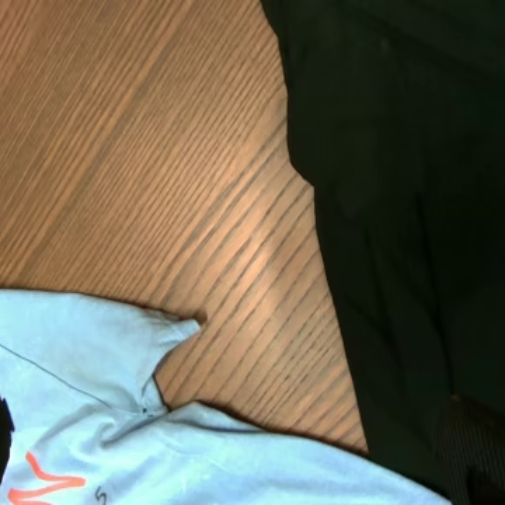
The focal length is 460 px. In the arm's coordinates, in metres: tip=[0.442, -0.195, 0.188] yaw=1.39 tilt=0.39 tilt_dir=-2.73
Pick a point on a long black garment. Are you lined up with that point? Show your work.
Long black garment: at (445, 89)
Going straight down, the gripper lands at: (294, 274)
Offset right in the image ≈ 0.080 m
Offset up in the image ≈ 0.106 m
Image right, in the arm's axes = (cos(yaw), sin(yaw)) = (cos(1.39), sin(1.39)) = (0.180, 0.984)
Image up, in the arm's axes = (-sin(yaw), cos(yaw)) = (-0.984, 0.180)
Move = offset right * image right + offset up * image up = 0.080 * (0.180, 0.984) + 0.106 * (-0.984, 0.180) = (-0.090, 0.098) m
Goal = tip + move = (0.442, -0.195) + (-0.090, 0.098) = (0.352, -0.097) m
Distance to move = sqrt((-0.090)^2 + 0.098^2) = 0.133 m
Lined up (within 0.02 m)? 0.133 >= 0.02, so no
